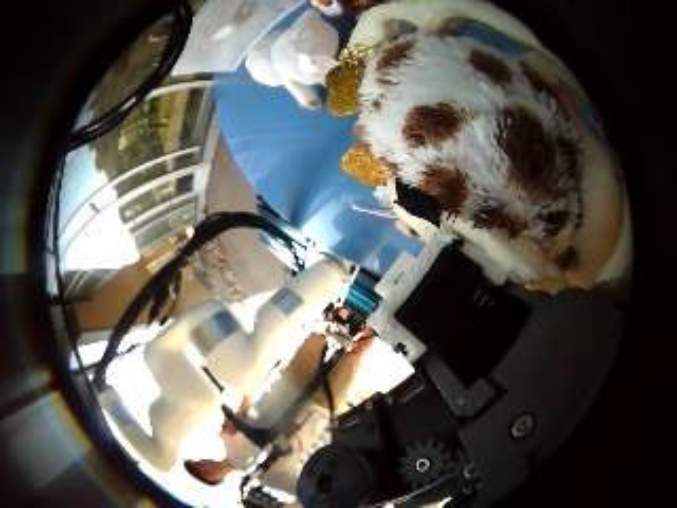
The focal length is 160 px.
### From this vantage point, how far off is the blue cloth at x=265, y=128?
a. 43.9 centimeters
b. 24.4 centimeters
b.

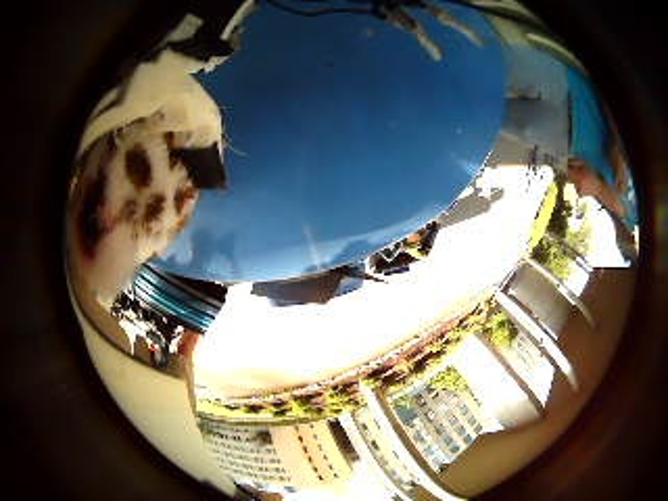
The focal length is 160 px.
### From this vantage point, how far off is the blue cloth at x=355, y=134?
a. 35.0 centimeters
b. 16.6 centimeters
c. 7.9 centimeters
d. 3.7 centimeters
b.

